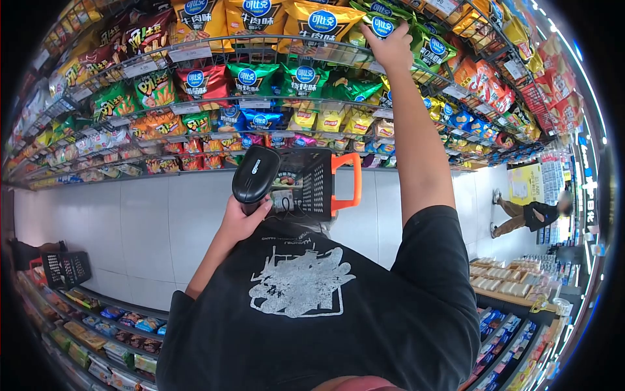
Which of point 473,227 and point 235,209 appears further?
point 473,227

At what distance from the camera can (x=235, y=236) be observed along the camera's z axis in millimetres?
362

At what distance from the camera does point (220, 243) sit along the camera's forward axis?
0.363m

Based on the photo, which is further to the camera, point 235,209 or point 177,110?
point 177,110

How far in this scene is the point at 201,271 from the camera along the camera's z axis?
0.372 meters

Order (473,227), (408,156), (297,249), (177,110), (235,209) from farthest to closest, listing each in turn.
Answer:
(473,227) > (177,110) > (297,249) > (235,209) > (408,156)

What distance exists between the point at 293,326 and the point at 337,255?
0.176 meters

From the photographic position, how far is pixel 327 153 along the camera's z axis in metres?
1.032

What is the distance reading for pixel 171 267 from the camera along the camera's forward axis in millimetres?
1211

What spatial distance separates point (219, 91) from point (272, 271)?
21.61 inches

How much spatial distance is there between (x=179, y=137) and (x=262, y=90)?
470 millimetres

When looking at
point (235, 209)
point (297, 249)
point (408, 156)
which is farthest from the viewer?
point (297, 249)

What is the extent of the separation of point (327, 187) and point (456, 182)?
1837 millimetres

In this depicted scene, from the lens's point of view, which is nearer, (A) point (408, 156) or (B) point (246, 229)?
(A) point (408, 156)

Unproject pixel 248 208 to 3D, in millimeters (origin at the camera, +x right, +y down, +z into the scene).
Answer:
(-106, 27, 361)

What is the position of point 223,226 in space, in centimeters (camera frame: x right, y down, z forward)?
(-16.4, 6.4, 37.2)

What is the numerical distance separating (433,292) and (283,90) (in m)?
0.661

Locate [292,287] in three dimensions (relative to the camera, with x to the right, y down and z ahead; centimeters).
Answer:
(-2.2, 14.7, 29.2)

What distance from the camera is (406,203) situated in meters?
0.310

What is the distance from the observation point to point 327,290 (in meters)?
0.268

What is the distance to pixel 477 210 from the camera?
1.896 metres

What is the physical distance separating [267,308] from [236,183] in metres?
0.197

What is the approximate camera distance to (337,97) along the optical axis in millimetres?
586
